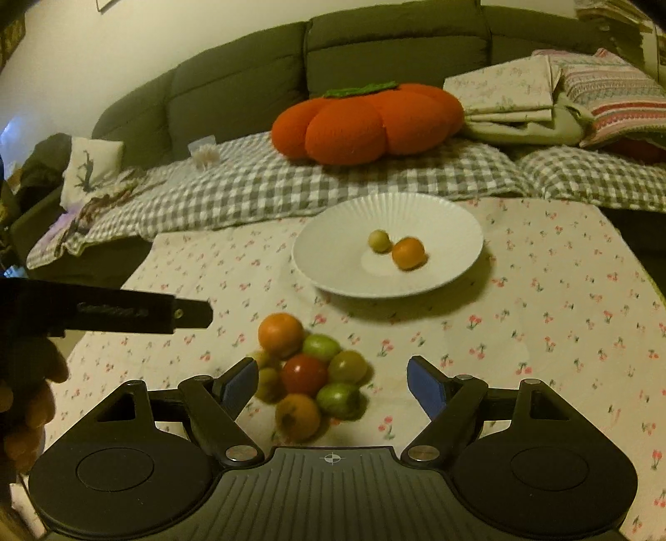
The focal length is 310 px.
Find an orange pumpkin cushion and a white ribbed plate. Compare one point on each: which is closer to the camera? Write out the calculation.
Orange pumpkin cushion: pixel (366, 121), depth ≈ 41.5 cm
White ribbed plate: pixel (333, 258), depth ≈ 36.0 cm
Comparison: 36.0 < 41.5
Closer: white ribbed plate
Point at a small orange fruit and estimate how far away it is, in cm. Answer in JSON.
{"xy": [408, 253], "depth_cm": 32.1}
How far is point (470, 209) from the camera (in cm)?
39.3
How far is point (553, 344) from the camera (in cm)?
22.2
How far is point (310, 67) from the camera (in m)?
0.822
